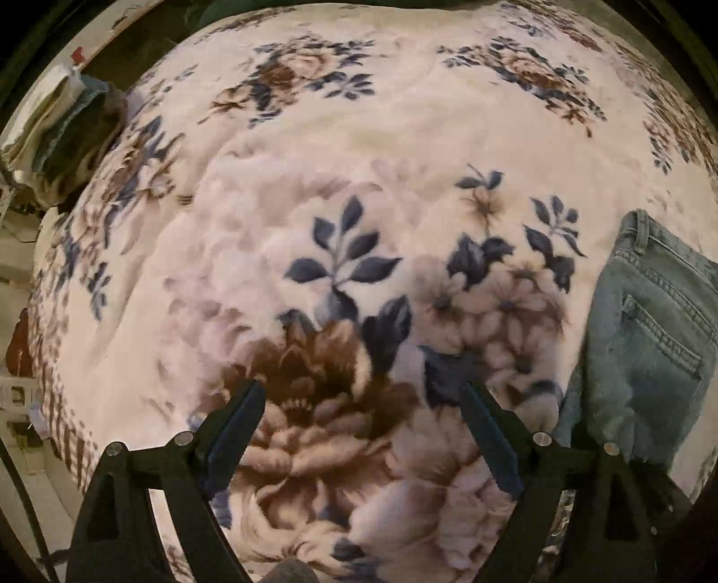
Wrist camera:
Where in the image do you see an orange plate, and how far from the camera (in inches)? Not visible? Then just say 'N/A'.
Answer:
N/A
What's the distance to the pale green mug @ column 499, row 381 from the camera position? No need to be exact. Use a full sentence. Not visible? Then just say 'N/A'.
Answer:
N/A
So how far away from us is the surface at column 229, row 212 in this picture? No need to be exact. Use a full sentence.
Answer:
The camera is separated from the surface at column 229, row 212 by 8 inches.
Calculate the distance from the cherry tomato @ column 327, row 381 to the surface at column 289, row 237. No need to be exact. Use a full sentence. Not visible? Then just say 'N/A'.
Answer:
N/A
